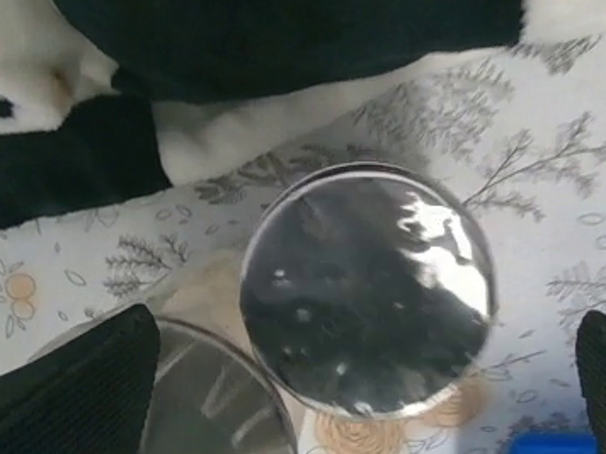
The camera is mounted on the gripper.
1. What's the distance between point x=334, y=121 and point x=433, y=232 in inches? Roughly is fine.
6
2. Point x=82, y=420 or point x=215, y=369, farther from camera?
point x=215, y=369
3. Point x=334, y=121 — depth in inches? Roughly is fine.
12
4. From the camera's point of view, is point x=586, y=198 or point x=433, y=232 farther away?
point x=586, y=198
